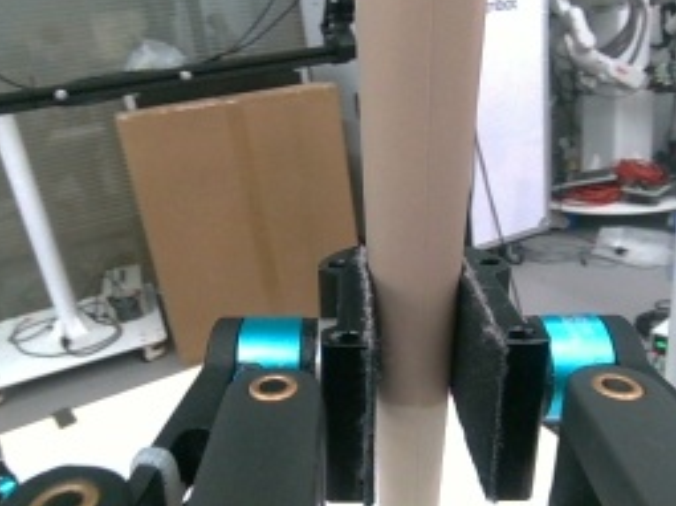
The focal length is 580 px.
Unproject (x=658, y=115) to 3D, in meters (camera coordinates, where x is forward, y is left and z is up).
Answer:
(2.881, -1.620, 0.695)

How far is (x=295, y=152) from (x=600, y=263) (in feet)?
4.463

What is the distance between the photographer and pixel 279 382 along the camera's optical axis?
7.1 centimetres

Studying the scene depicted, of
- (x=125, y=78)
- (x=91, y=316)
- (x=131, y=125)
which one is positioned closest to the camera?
(x=125, y=78)

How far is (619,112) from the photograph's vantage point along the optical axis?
2711mm

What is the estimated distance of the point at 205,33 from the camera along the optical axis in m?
2.712

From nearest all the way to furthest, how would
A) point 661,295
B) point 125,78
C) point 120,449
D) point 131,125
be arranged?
point 120,449 → point 125,78 → point 131,125 → point 661,295

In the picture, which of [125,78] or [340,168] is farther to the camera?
[340,168]

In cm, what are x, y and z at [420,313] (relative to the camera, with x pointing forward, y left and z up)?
(9.5, -1.4, -1.0)

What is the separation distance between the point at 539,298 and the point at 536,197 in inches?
22.68

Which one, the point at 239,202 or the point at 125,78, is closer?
the point at 125,78

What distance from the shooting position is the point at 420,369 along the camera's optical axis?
0.330 feet

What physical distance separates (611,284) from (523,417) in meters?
2.352

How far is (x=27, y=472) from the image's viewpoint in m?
0.598

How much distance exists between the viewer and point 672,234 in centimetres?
250.3

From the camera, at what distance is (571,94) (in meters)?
2.817

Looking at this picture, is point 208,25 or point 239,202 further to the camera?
point 208,25

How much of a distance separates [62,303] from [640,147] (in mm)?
2721

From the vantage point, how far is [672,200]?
2.551 m

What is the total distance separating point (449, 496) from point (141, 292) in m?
2.160

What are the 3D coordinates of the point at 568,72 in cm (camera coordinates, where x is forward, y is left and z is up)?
(267.2, -107.2, 83.5)

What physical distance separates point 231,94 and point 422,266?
84.51 inches

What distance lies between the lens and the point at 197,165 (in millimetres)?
1974
